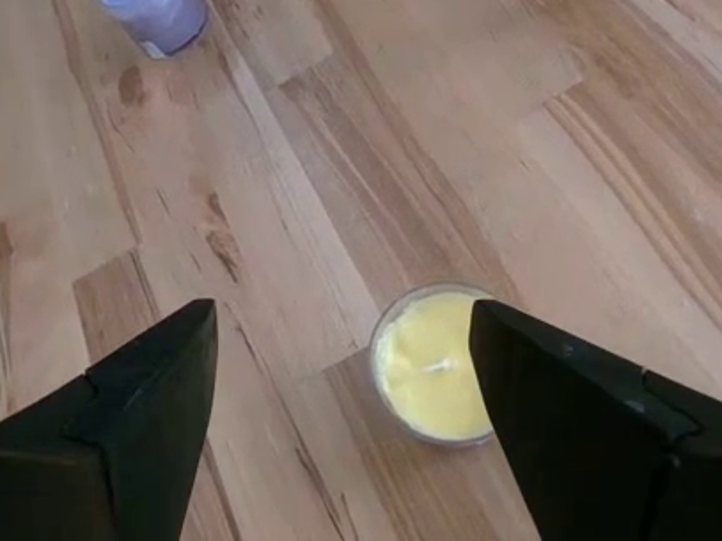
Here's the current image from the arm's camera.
How far back from the lens is the yellow candle at [431, 368]? A rough figure will do. Answer: 19 cm
How much should the hand move in the plane normal to the approach direction to point right at the yellow candle at [431, 368]? A rough figure will do. Answer: right: 3 cm; down: 6 cm
